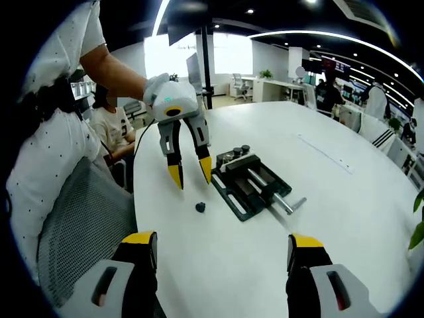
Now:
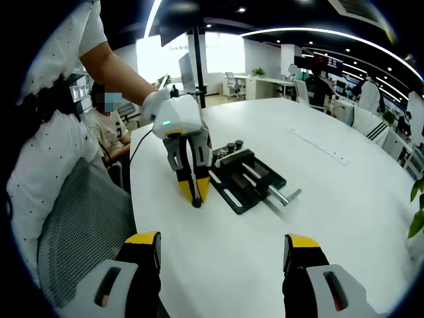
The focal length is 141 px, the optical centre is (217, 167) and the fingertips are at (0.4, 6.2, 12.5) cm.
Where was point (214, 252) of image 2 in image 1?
[216, 257]
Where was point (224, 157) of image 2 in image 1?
[230, 162]
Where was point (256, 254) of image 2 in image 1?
[257, 262]
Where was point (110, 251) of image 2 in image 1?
[111, 251]
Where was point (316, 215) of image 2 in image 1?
[320, 224]
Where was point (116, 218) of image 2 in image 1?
[118, 219]
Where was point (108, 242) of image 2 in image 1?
[110, 242]
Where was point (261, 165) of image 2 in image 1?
[267, 172]
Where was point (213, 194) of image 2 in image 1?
[217, 198]
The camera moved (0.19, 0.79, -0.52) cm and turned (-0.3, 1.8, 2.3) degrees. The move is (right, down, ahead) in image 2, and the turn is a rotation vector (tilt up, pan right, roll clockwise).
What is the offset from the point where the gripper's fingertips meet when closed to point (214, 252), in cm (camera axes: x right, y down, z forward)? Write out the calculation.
Same point in image 1: (216, 257)
Lens distortion: too large to triangulate
Estimated depth ≈ 18.9 cm
Right of the camera ≈ -0.4 cm
Down from the camera ≈ 13.1 cm
Offset = (right, down, depth) - fingertips = (-0.4, 13.1, 18.9) - (0.4, 6.2, 12.5) = (-0.8, 6.9, 6.4) cm
Between the fingers? no
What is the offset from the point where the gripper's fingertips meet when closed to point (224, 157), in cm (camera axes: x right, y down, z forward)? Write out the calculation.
Same point in image 1: (230, 162)
Lens distortion: small
Without the rotation = (230, 162) rotated by (0.3, -1.8, -2.3) degrees = (225, 161)
Parallax in y = 161 - 157 = 4 px, too small to triangulate
Estimated depth ≈ 29.9 cm
Right of the camera = (x - centre x) * depth / focal length = (224 - 217) * 29.9 / 141 = 1.5 cm
Down from the camera = (y - centre y) * depth / focal length = (157 - 167) * 29.9 / 141 = -2.1 cm
Offset = (right, down, depth) - fingertips = (1.5, -2.1, 29.9) - (0.4, 6.2, 12.5) = (1.1, -8.3, 17.4) cm
Between the fingers? no
